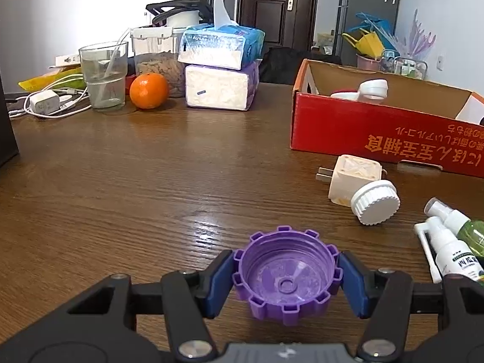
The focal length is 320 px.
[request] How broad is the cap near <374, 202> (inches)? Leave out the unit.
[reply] 1.5
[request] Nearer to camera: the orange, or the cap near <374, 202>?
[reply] cap
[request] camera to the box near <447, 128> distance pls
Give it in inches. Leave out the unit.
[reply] 12.9
